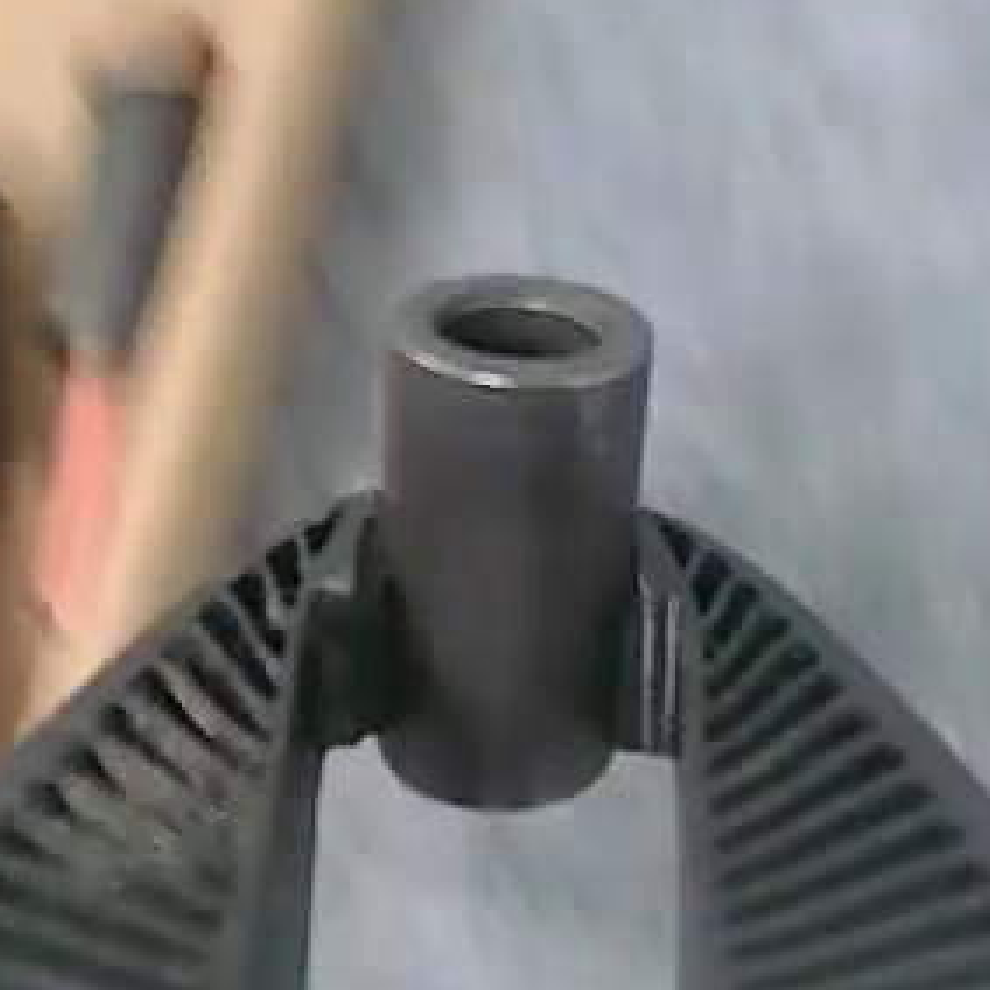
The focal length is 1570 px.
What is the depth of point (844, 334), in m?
0.216
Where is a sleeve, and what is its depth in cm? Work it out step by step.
Pixel: (512, 543)
Edges: (491, 809), (521, 278)
Apparent size = sqrt((521 - 491)^2 + (809 - 278)^2) = 532 px
Physical size ≈ 4.0 cm
Distance from the camera = focal length * physical size / apparent size = 1570 * 4.0 / 532 = 11.8 cm
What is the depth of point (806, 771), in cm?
9.7
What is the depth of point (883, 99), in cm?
23.3
